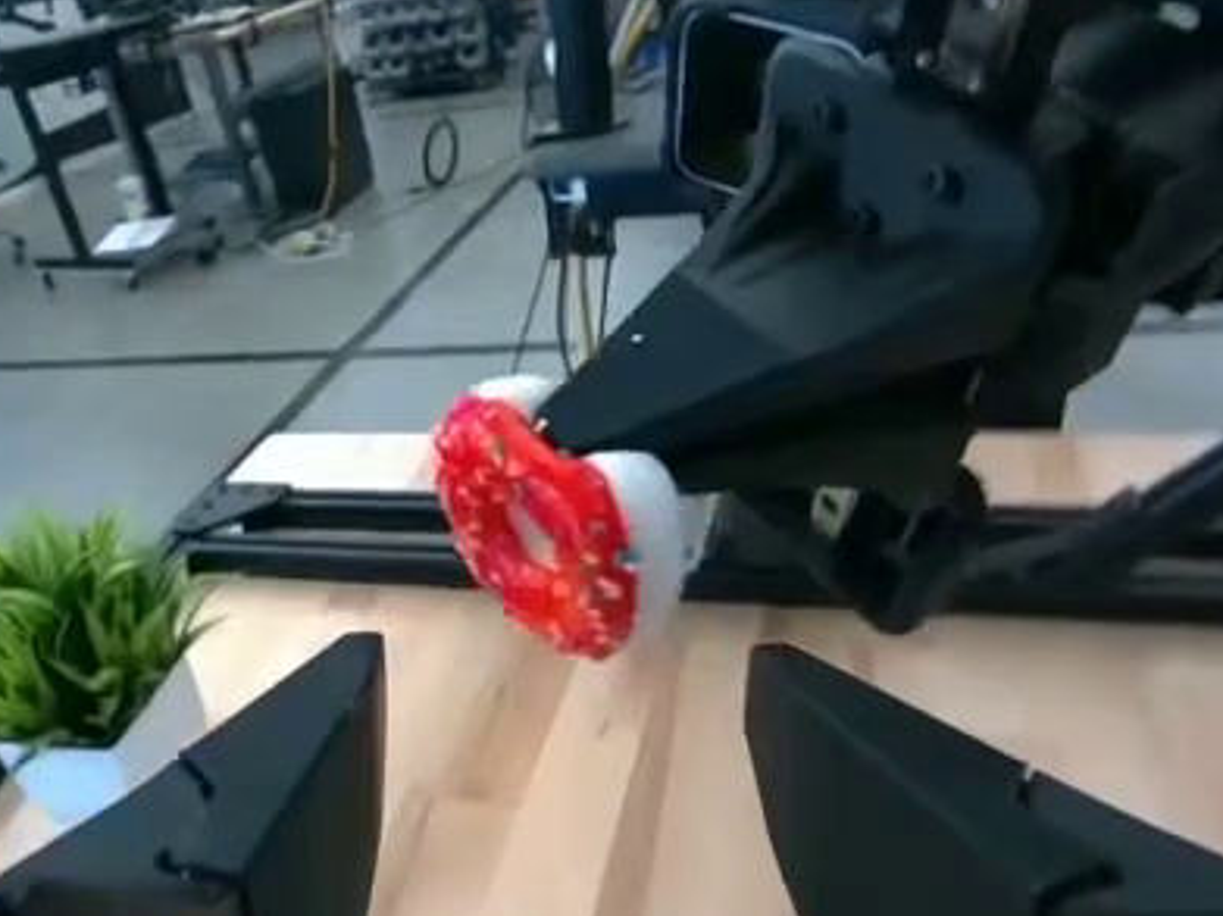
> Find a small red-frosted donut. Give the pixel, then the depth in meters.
(536, 529), 0.16 meters
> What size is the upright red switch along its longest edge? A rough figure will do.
Not found.
